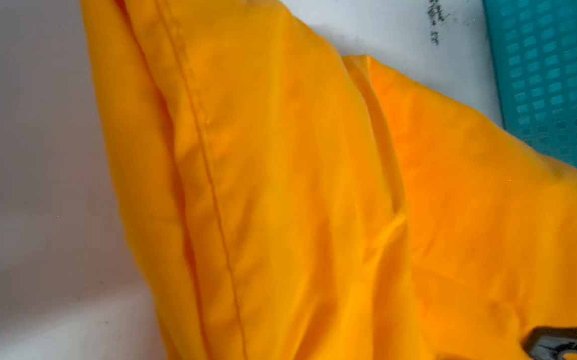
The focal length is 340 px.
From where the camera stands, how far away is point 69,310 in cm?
11.7

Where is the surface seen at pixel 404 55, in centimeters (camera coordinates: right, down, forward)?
(8.4, -8.6, 28.4)

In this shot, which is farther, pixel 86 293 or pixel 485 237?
pixel 485 237

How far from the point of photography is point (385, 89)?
200mm

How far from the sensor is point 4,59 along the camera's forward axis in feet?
0.375

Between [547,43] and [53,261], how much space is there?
1.305ft

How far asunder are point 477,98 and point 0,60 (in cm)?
36.6

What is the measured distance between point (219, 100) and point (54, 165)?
78mm

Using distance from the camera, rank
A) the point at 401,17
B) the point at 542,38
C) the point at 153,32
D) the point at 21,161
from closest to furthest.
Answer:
1. the point at 153,32
2. the point at 21,161
3. the point at 401,17
4. the point at 542,38

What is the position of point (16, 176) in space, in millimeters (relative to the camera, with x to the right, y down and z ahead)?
(-99, -1, 112)

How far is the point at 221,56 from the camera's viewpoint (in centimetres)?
9.5

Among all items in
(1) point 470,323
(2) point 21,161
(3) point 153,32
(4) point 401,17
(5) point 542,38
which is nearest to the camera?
(3) point 153,32

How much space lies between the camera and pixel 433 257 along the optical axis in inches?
7.92

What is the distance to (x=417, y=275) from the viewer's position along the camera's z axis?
0.656 ft

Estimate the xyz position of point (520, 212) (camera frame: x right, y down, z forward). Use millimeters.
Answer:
(123, 18, 201)

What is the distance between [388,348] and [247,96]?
136 mm

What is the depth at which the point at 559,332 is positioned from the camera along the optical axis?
0.636ft

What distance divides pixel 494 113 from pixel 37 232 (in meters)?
0.398

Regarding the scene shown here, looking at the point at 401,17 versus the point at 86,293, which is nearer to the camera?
the point at 86,293

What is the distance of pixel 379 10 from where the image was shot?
0.268 meters

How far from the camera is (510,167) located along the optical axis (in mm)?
203

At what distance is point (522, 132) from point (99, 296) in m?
0.392

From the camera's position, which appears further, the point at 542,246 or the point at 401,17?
the point at 401,17
